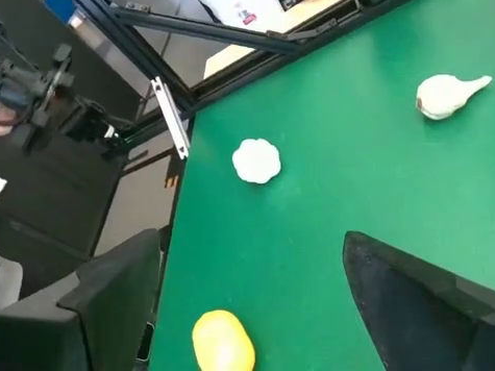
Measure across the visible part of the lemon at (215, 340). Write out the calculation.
Real size ≈ 5.4 cm
Opposite edges: (193, 340), (250, 340)
Apparent size = 250 - 193 = 57 px
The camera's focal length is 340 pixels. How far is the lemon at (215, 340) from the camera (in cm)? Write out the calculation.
Depth = focal length × real size / apparent size = 340 × 5.4 / 57 = 32.2 cm
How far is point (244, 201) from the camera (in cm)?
45.1
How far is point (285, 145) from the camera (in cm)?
46.4
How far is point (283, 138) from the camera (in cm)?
47.4
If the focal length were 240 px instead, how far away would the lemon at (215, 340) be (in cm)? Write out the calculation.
Depth = focal length × real size / apparent size = 240 × 5.4 / 57 = 22.7 cm
